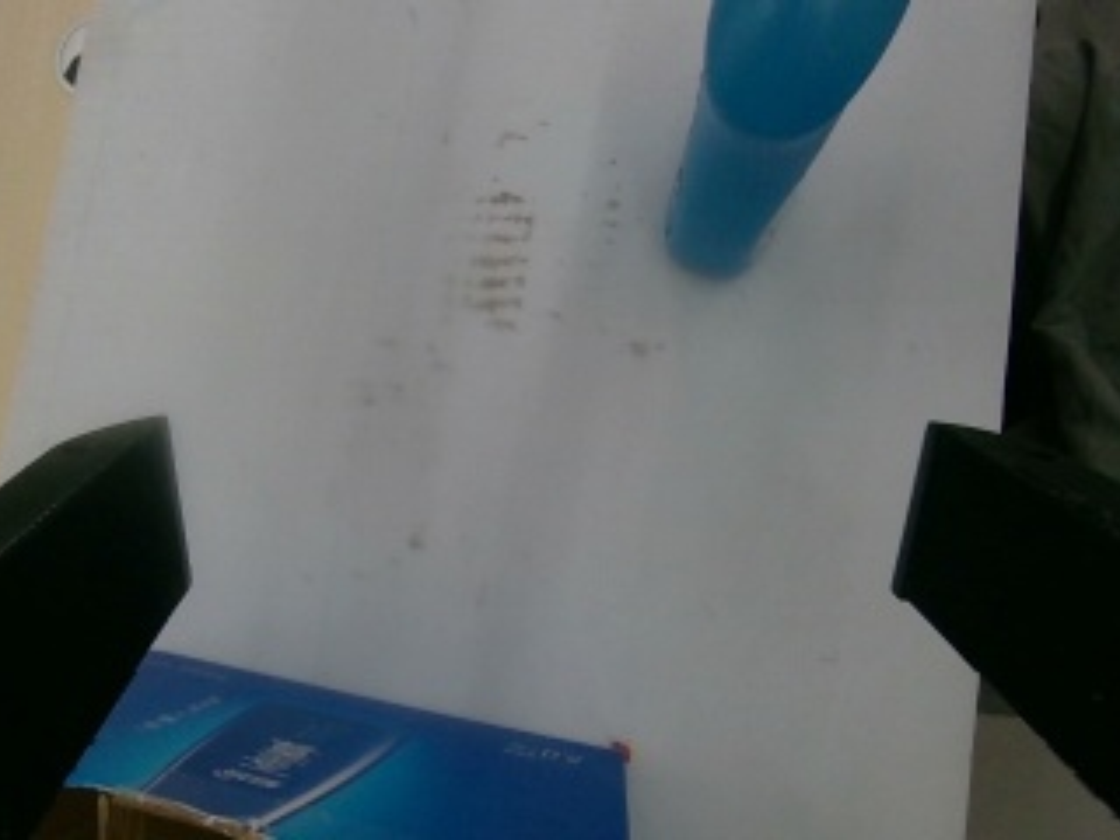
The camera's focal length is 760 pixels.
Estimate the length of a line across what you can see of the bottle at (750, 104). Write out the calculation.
Real size: about 4.4 cm
Endpoints: (705, 76), (820, 149)
Apparent size = sqrt((820 - 705)^2 + (149 - 76)^2) = 136 px
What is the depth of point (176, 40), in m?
0.439
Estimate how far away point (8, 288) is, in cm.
45.6
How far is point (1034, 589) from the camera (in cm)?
7.4
